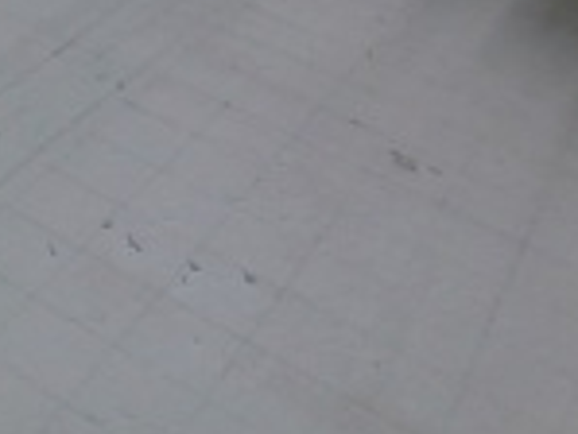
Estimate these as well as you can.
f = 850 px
**Is the separation between the spot at (541, 118) and the camera under 10 cm? Answer yes or no.**
no

**Could you figure out which of the spot at (424, 346) and the spot at (48, 428) is farther away?**
the spot at (424, 346)

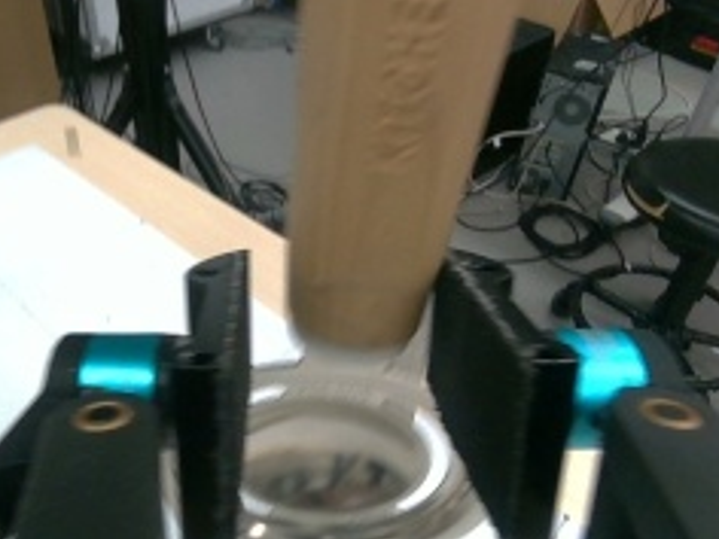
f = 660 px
**Is the separation between the spot at (568, 123) and the camera under 300 cm? Answer yes or no.**
yes

**Could you figure out which of the spot at (53, 38) and the spot at (583, 1) is farther away?**
the spot at (583, 1)

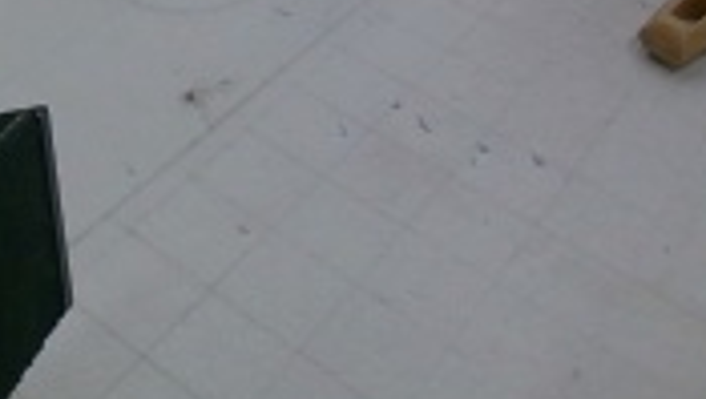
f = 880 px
**Is the separation between the spot at (591, 292) and the camera under 40 cm? Answer yes or no.**
yes

